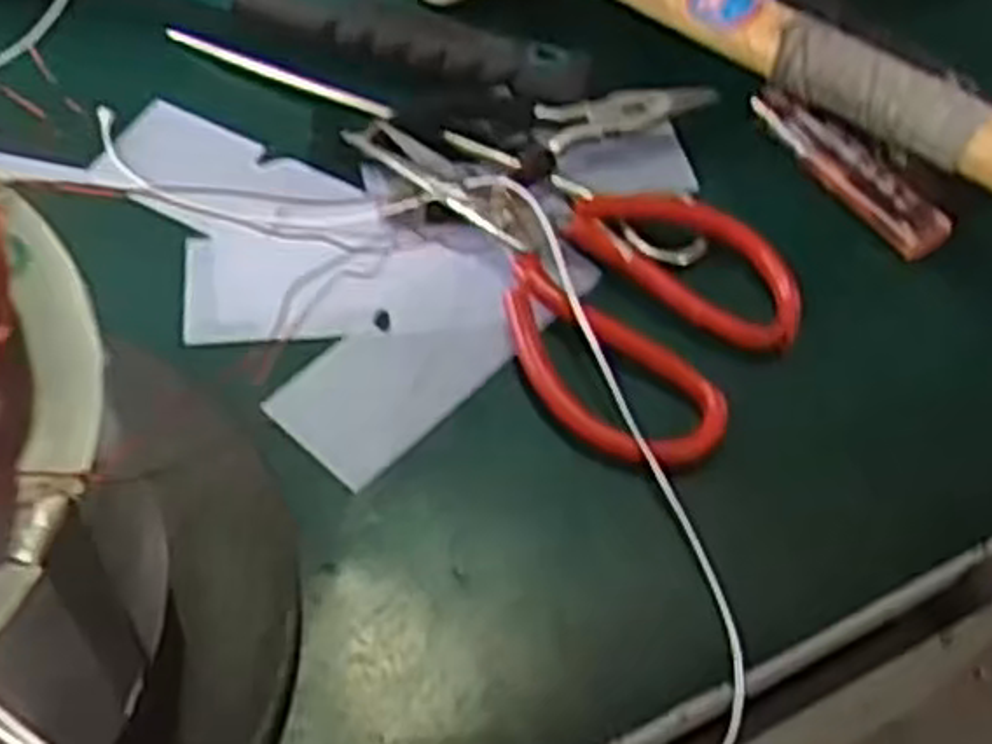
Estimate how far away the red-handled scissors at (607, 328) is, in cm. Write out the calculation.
Edge pixels: (346, 142), (774, 248)
Real span parallel to the image plane: about 15.3 cm
Span in pixels = sqrt((774 - 346)^2 + (248 - 142)^2) = 441 px
Focal length: about 1190 px
Distance = focal length * real span / span in pixels = 1190 * 15.3 / 441 = 41.3 cm
